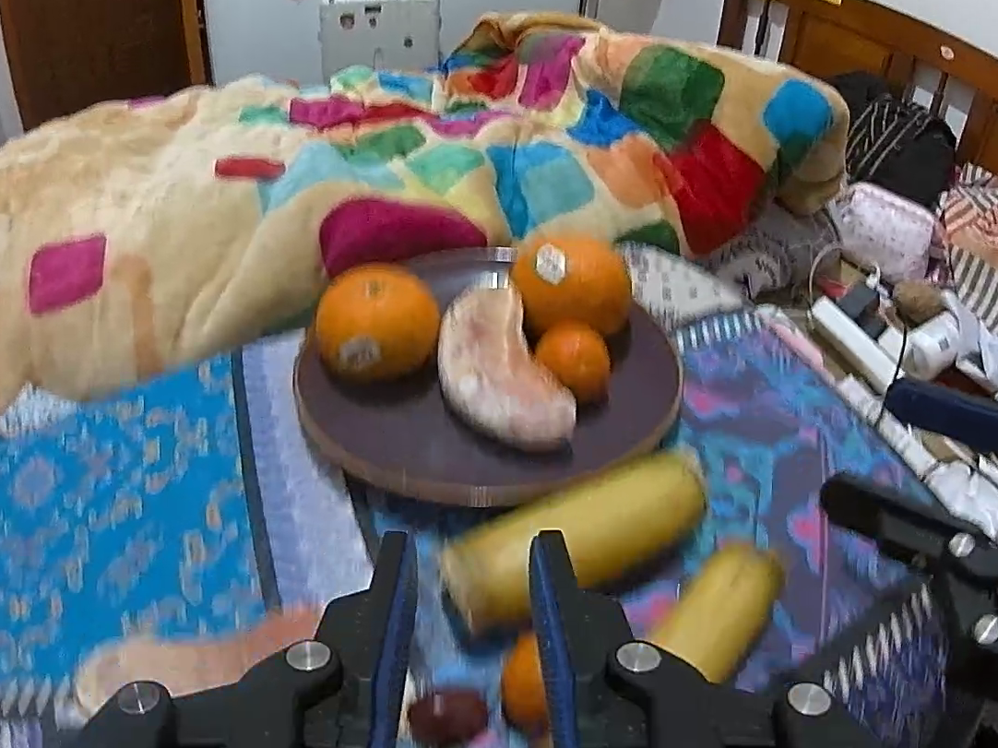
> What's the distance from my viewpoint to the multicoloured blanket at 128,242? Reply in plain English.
Estimated at 448 mm.
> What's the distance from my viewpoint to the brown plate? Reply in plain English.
Estimated at 259 mm.
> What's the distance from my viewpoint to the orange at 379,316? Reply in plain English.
Estimated at 257 mm.
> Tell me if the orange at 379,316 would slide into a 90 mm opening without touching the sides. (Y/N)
Y
